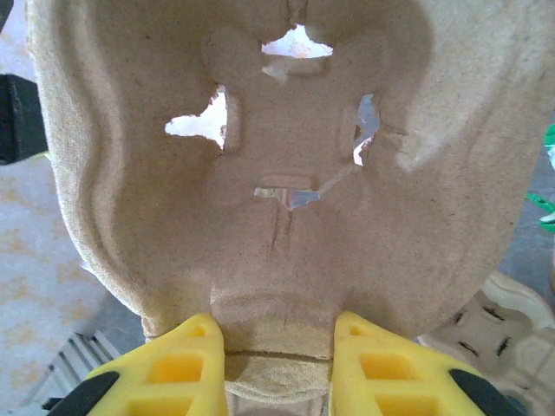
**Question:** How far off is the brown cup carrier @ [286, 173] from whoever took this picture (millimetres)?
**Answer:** 111

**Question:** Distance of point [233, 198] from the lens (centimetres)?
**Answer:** 10.9

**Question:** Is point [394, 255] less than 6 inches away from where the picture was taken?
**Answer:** Yes.

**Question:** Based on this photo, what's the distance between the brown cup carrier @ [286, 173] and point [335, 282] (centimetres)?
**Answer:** 3.9

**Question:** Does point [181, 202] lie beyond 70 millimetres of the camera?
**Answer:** Yes.

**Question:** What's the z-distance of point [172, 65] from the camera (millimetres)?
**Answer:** 88

